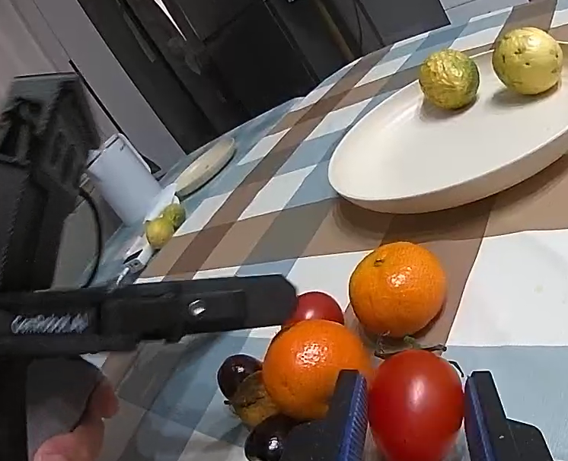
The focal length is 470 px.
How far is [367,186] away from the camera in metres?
0.312

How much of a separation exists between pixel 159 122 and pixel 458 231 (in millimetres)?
3207

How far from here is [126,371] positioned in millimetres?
354

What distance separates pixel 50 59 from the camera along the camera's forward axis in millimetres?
3214

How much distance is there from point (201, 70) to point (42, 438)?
8.963 ft

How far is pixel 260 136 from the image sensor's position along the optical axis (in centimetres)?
108.0

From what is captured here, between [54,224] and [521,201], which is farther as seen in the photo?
[521,201]

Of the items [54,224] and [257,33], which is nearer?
[54,224]

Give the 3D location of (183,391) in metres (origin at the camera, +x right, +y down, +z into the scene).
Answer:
(-0.067, 0.097, 0.277)

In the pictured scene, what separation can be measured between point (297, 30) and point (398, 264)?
218.8 centimetres

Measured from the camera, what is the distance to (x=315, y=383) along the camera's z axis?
6.55 inches

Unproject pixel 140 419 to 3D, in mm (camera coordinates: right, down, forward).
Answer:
(-102, 120, 285)

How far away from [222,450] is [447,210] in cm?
17.6

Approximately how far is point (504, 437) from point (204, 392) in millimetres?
210

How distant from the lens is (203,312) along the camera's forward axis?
16.4cm

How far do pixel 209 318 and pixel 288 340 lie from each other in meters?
0.033

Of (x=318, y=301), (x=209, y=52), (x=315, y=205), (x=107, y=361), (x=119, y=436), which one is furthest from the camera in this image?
(x=209, y=52)

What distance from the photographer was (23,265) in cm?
16.5

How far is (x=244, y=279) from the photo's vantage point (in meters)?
0.178

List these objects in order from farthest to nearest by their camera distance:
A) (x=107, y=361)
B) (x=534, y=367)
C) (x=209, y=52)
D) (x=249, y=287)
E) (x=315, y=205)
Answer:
(x=209, y=52) → (x=107, y=361) → (x=315, y=205) → (x=249, y=287) → (x=534, y=367)

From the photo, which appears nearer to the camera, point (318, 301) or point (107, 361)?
point (318, 301)

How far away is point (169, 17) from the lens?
2.481m

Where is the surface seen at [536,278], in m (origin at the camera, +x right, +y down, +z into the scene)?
(0.103, 0.019, 0.172)
